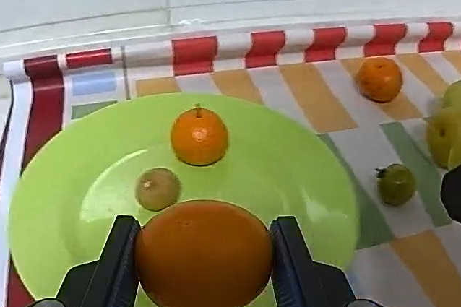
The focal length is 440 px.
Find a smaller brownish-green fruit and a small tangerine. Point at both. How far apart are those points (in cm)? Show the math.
Smaller brownish-green fruit: at (157, 188), depth ≈ 27.0 cm
Small tangerine: at (199, 137), depth ≈ 30.1 cm
Gap in the image plane ≈ 3.9 cm
Depth gap = 30.1 - 27.0 = 3.1 cm
Total distance = √(gap in the image plane² + depth gap²) = √(3.9² + 3.1²) = 5.0 cm
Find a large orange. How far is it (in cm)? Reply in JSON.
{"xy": [204, 258], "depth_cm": 10.0}
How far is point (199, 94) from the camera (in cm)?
36.2
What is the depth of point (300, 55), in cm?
43.9
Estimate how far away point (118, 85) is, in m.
0.41
